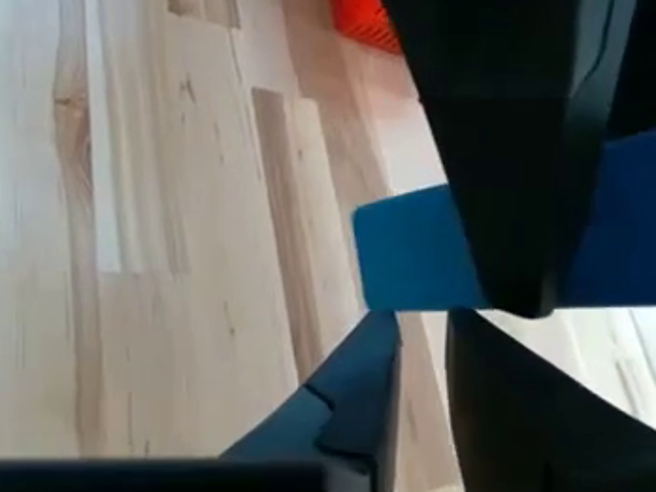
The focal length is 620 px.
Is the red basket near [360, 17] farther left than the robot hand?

yes

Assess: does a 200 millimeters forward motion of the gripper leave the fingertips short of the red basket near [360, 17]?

yes

